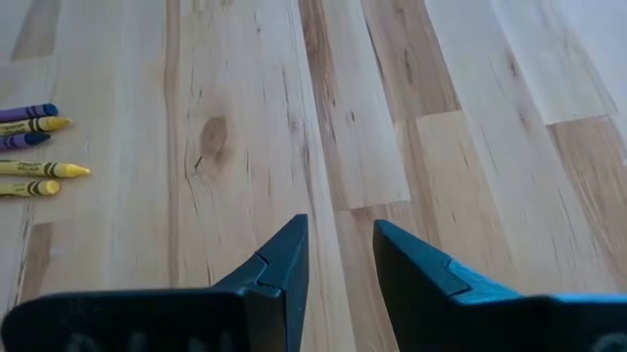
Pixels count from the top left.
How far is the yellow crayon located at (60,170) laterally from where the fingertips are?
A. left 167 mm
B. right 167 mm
A
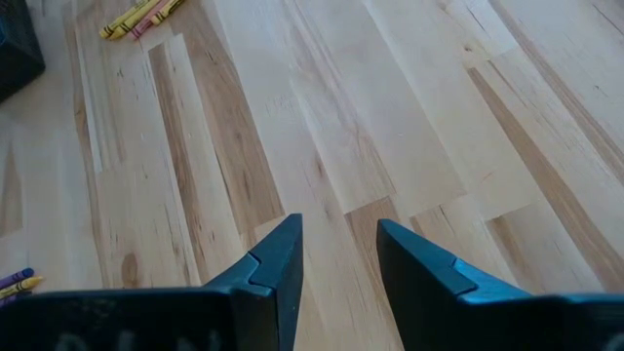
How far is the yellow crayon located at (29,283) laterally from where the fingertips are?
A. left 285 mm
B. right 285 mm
A
